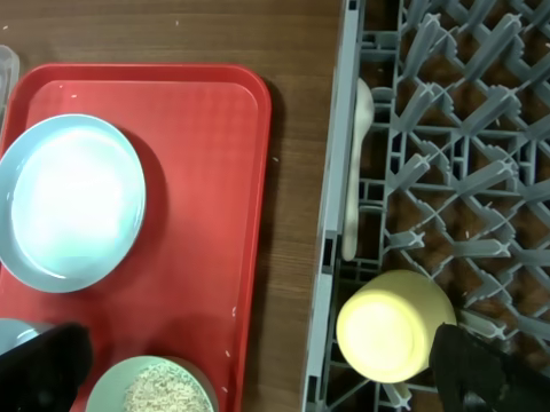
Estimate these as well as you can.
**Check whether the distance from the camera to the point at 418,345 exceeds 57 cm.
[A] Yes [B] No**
[B]

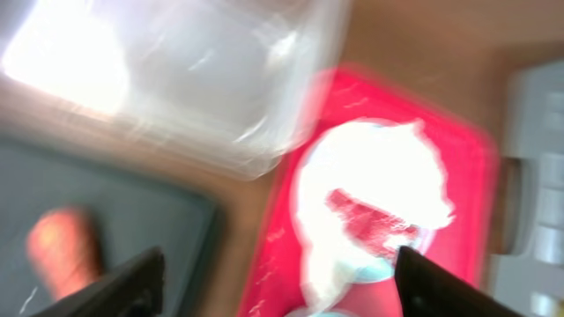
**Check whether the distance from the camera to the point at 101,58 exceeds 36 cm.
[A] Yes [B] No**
[B]

